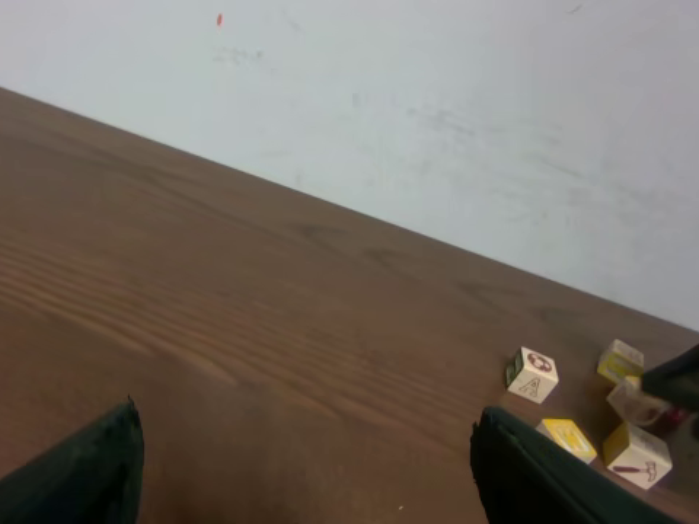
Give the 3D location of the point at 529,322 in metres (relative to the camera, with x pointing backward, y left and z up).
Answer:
(-0.527, -0.192, -0.065)

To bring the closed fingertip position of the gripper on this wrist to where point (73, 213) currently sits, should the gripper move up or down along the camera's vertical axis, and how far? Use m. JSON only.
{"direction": "up", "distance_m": 0.078}

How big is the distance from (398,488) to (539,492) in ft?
0.794

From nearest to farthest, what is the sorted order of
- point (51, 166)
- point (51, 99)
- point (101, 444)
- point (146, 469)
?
1. point (101, 444)
2. point (146, 469)
3. point (51, 166)
4. point (51, 99)

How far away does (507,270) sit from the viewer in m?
0.624

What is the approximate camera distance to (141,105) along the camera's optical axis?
22.17 inches

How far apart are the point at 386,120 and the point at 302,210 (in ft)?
0.472

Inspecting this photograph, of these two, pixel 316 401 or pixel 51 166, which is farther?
pixel 51 166

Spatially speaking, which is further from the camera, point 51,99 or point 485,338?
point 51,99

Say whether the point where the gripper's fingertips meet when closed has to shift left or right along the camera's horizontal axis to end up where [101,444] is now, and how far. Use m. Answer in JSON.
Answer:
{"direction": "left", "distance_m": 0.033}

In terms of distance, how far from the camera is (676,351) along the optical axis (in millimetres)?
595

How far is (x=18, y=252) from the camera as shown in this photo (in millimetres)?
339

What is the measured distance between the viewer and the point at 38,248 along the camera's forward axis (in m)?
0.352

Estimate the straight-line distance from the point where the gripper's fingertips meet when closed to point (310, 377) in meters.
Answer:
0.255

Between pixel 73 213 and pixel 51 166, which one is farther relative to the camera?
pixel 51 166

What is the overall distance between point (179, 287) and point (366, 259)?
0.214 m

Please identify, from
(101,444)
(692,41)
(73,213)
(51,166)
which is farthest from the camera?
(692,41)

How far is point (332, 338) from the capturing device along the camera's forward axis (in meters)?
0.389

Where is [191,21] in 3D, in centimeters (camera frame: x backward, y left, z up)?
(-51.5, 17.8, 27.1)

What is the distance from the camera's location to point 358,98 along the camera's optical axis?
0.546 meters

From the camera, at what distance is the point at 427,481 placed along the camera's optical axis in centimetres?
30.6

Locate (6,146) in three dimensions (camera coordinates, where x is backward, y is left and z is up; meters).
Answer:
(-0.456, 0.354, 0.120)

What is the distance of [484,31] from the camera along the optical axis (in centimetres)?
50.8

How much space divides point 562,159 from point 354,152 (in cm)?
24.0

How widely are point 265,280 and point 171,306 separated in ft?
0.314

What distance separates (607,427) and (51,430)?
1.390 feet

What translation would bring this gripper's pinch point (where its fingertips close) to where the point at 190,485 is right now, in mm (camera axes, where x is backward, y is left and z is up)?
(-150, 76, -86)
